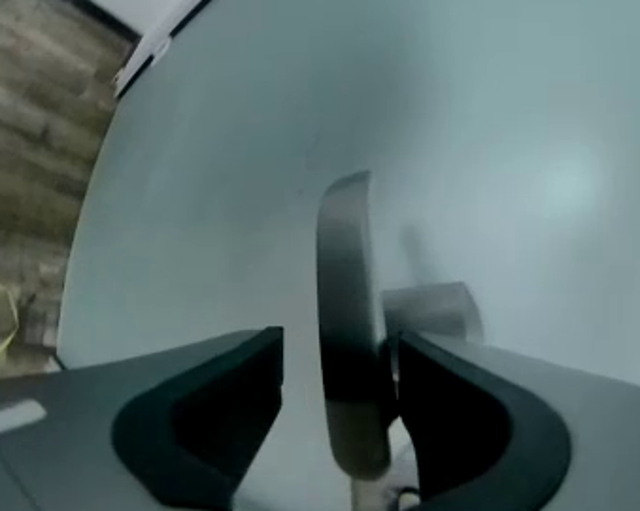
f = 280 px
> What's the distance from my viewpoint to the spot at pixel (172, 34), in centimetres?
58.0 cm
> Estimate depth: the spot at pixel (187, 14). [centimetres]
51.5 cm
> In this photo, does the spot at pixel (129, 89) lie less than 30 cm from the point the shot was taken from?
Nope
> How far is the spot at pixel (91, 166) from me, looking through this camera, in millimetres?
779 mm
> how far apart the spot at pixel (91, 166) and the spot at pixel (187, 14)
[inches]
23.2 in
